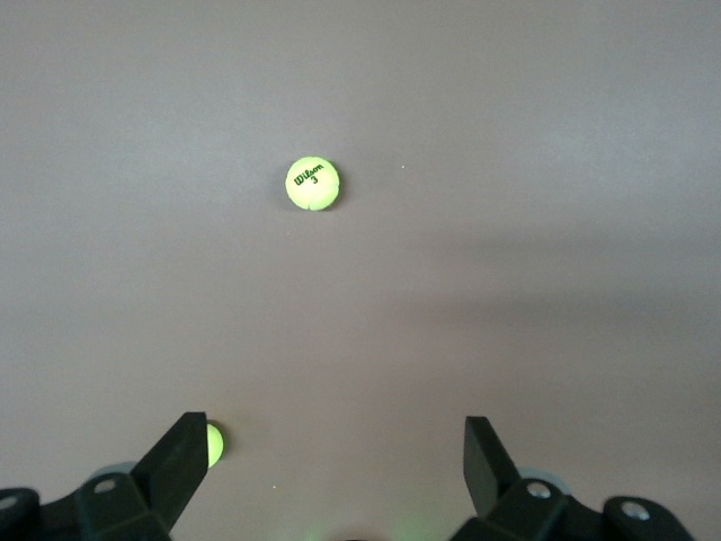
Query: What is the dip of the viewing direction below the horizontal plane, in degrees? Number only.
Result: 80
